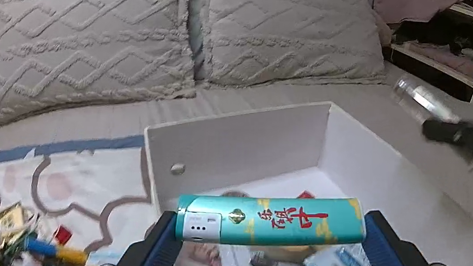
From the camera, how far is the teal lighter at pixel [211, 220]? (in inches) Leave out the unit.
4.2
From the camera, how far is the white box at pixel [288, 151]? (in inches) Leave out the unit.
15.8
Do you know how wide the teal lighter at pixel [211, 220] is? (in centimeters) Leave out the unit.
1.9
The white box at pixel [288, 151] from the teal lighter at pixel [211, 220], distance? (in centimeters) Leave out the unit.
30.1
